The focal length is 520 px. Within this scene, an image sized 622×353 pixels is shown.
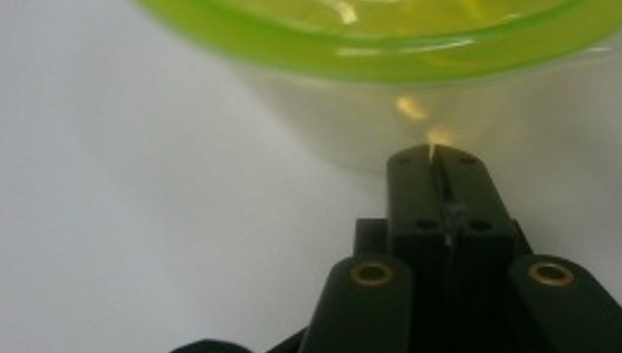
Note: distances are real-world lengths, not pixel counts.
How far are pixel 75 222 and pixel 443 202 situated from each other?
9.8 cm

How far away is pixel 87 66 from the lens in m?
0.163

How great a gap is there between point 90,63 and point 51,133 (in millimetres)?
25

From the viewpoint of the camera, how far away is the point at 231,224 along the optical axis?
0.131m

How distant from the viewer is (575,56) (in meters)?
0.131

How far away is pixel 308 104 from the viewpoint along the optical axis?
0.131m

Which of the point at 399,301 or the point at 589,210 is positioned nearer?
the point at 399,301

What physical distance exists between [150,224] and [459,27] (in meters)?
0.094

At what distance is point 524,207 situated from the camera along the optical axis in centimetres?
11.9

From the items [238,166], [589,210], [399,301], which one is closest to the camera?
[399,301]

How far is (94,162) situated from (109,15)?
5.4 cm

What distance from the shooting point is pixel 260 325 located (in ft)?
0.389

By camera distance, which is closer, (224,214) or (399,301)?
(399,301)

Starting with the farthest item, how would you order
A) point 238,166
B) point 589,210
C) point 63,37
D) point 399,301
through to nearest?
point 63,37
point 238,166
point 589,210
point 399,301

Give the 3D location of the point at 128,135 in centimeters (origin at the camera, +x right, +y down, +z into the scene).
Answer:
(-4.9, -1.1, 14.9)

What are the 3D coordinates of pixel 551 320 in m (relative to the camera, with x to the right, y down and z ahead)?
(0.028, 0.017, 0.059)

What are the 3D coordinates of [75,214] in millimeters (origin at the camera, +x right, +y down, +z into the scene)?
(-59, 10, 140)

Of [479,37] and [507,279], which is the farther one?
[479,37]

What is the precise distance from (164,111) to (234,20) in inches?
1.29

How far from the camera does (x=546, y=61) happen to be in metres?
0.129

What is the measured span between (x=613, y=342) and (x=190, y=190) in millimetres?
106

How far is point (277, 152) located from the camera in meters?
0.138

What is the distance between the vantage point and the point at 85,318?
127mm
